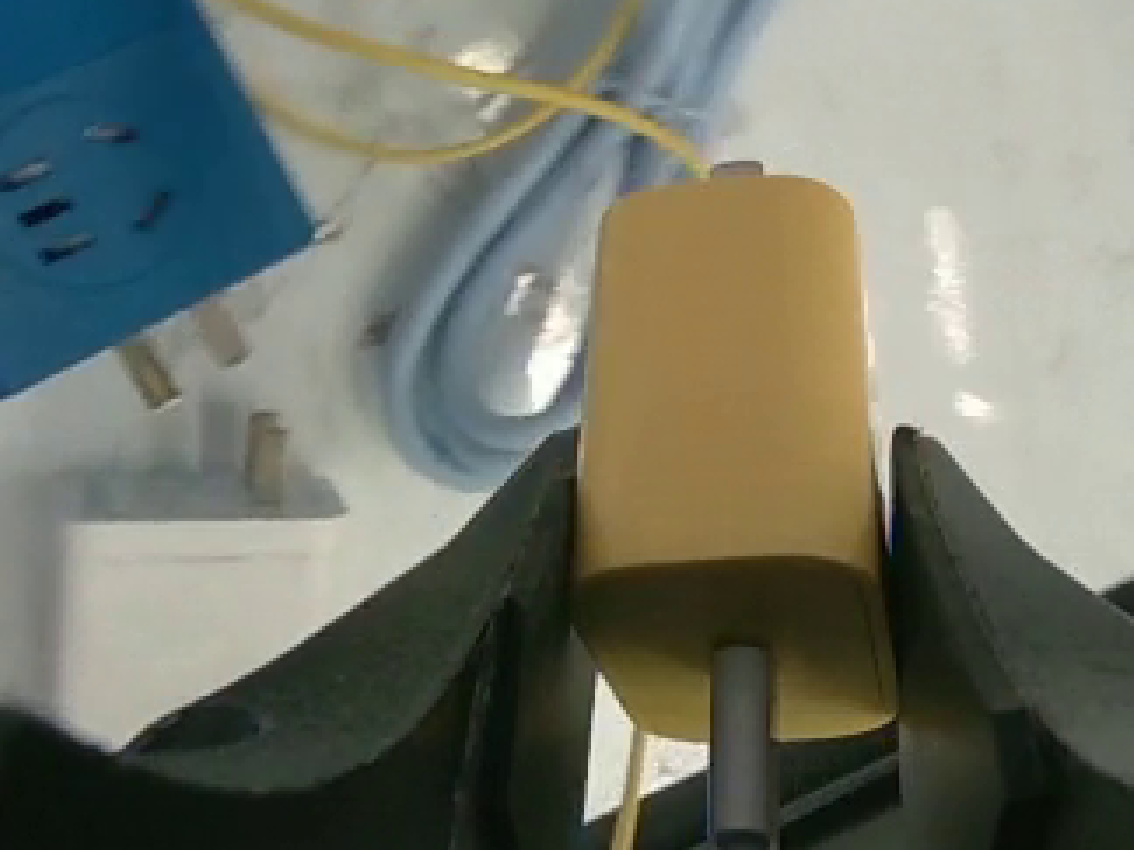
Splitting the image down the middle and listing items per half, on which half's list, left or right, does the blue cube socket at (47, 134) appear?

left

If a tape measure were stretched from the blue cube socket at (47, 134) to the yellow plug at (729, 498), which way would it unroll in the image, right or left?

right

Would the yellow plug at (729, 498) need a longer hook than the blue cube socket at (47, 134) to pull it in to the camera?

no

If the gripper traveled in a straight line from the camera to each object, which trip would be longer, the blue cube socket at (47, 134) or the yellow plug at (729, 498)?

the blue cube socket

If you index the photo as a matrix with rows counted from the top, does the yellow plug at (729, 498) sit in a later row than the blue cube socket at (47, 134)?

yes

